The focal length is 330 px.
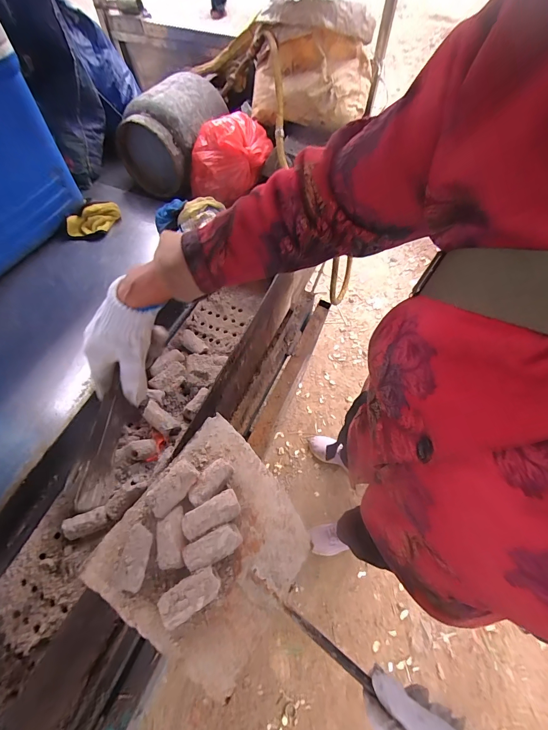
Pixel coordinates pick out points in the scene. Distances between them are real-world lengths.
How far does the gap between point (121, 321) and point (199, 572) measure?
1.126ft

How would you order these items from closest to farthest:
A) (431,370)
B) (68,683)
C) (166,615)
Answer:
(431,370), (166,615), (68,683)

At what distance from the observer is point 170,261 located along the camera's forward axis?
33.6cm

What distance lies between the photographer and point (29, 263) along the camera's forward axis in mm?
777

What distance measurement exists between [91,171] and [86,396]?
0.702 m

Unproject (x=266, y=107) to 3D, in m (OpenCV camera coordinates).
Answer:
(-0.020, -0.692, 0.885)

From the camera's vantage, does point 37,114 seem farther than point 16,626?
Yes

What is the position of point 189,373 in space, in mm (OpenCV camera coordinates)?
(-176, 17, 686)

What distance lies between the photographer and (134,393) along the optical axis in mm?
403

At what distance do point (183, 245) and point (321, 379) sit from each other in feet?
3.961

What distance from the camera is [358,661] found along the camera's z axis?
38.50 inches

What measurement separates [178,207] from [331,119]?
45.8cm

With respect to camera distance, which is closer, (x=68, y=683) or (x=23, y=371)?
(x=68, y=683)

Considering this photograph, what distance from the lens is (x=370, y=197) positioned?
10.36 inches

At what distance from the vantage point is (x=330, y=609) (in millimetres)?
1051

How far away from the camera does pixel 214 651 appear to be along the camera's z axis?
0.413 m

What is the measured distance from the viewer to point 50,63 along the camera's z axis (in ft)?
2.412

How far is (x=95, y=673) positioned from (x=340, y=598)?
77.1cm

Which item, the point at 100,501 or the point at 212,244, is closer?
the point at 212,244

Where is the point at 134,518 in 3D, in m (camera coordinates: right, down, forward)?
(-0.203, 0.224, 0.482)

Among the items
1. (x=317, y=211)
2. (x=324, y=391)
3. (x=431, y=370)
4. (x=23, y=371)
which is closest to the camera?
(x=431, y=370)

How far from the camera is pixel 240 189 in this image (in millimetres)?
878

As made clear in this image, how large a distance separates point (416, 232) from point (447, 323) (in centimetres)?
13.6
